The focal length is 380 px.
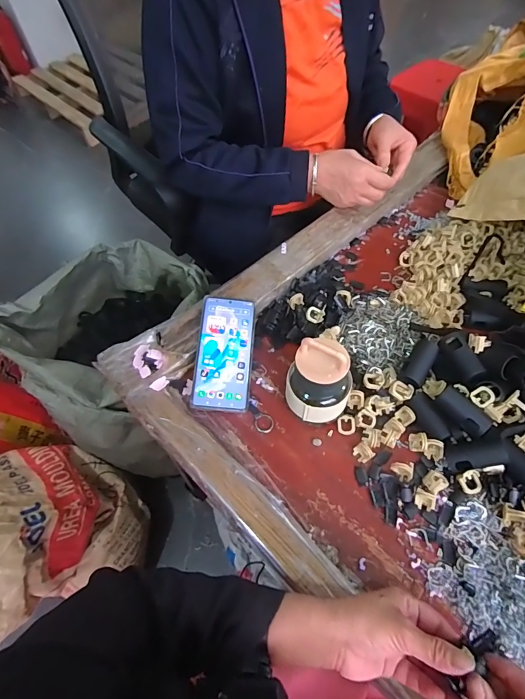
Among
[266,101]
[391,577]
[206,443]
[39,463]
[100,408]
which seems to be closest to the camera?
[391,577]

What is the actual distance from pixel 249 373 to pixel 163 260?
42.8 cm

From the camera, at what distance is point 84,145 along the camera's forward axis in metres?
2.328

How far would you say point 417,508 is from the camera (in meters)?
0.434

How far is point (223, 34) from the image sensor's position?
50.3 centimetres

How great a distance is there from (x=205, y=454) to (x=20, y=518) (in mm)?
471

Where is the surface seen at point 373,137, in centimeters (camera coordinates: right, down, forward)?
(19.8, -37.6, 67.6)

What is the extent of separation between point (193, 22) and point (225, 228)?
1.105 feet

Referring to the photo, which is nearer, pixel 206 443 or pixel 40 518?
pixel 206 443

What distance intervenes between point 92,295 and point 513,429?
925 millimetres

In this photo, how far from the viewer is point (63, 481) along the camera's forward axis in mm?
785

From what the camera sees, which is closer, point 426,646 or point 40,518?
point 426,646

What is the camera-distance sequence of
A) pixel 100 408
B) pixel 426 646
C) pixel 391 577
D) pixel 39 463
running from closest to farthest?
pixel 426 646
pixel 391 577
pixel 100 408
pixel 39 463

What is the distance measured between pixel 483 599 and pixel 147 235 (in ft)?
4.999

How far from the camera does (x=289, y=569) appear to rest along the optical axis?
395mm

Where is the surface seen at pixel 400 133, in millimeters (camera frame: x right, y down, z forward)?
(235, -367, 647)

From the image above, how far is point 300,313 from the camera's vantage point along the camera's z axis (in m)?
0.571

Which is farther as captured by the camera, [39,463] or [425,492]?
[39,463]

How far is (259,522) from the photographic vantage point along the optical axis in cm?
42.0

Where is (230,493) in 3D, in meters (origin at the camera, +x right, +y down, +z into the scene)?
(-0.036, 0.165, 0.436)

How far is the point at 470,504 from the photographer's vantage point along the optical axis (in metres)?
0.430

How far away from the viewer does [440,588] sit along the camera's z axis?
0.390 m

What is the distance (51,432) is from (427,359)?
0.914m
